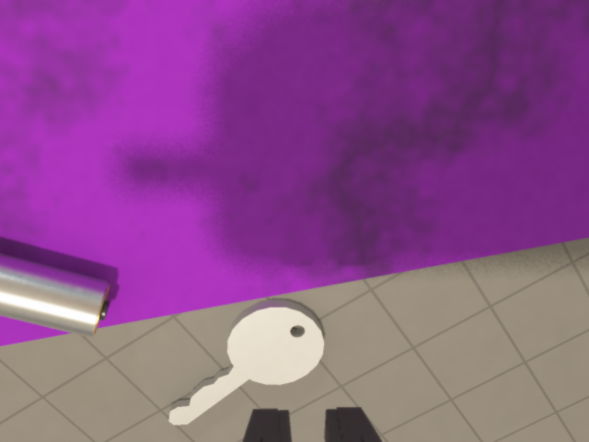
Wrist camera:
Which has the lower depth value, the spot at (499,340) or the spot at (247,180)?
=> the spot at (247,180)
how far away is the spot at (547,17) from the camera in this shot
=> 12.9 centimeters
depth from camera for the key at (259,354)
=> 15.9 centimeters
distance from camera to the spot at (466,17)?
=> 12.7 centimeters
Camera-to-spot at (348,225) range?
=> 14.7 centimeters
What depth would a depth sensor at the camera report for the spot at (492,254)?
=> 15.4 centimeters
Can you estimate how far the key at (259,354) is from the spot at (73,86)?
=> 8.3 centimeters
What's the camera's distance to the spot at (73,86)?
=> 12.7 centimeters
